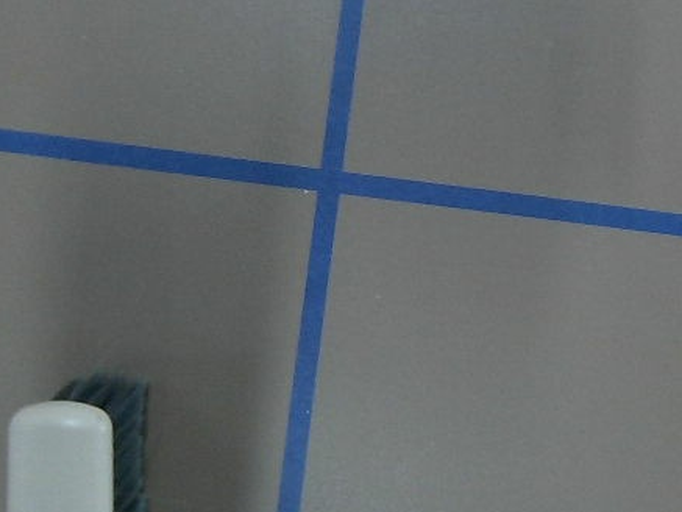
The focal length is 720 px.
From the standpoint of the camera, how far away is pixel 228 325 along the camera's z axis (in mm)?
328

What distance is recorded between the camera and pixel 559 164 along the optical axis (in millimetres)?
321

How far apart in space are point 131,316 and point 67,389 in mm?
39

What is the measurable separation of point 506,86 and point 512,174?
1.57 inches

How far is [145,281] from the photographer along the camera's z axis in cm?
32.9

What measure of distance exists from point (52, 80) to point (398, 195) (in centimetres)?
16.3

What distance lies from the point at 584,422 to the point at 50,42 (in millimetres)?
294

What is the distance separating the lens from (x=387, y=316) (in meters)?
0.325

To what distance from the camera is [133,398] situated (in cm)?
31.5

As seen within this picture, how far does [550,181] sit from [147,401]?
8.09 inches

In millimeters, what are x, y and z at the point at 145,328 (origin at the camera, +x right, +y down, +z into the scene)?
(-86, 32, 329)

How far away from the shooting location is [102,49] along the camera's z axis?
326 millimetres

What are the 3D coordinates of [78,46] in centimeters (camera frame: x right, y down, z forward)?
(-11.7, -9.4, 32.7)

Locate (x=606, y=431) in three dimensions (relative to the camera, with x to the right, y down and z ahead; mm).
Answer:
(120, 79, 323)

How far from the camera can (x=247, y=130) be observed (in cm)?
32.5

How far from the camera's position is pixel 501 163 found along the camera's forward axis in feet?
1.055

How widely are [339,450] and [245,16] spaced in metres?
0.199

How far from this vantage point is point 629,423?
1.059 feet
